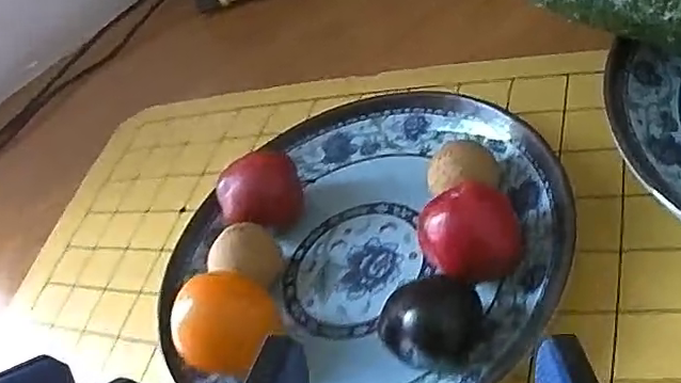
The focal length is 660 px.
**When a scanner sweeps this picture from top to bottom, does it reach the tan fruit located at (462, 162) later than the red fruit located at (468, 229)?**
No

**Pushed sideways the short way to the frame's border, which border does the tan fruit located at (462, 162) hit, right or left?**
Right

